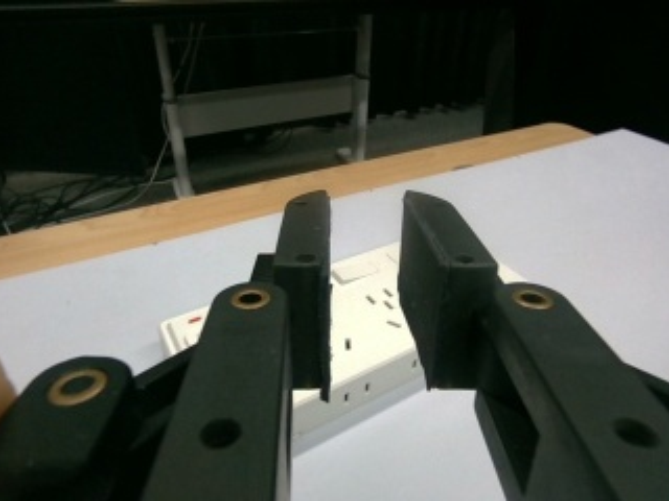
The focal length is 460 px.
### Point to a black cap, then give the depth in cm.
I can't see the black cap here.

### Are the camera and the strip located at (x=366, y=314) less than 11cm apart? Reply YES or NO.
NO.

